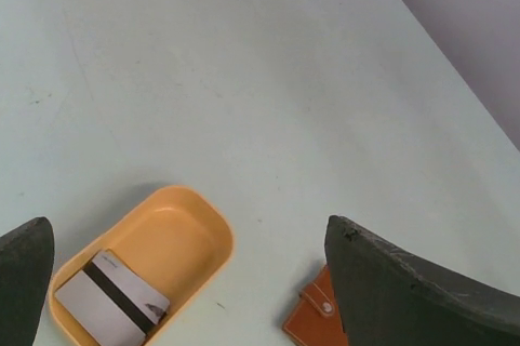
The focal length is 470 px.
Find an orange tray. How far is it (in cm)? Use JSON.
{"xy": [170, 238], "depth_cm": 48.9}
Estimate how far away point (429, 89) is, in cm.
77.3
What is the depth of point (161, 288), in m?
0.459
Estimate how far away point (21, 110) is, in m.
0.524
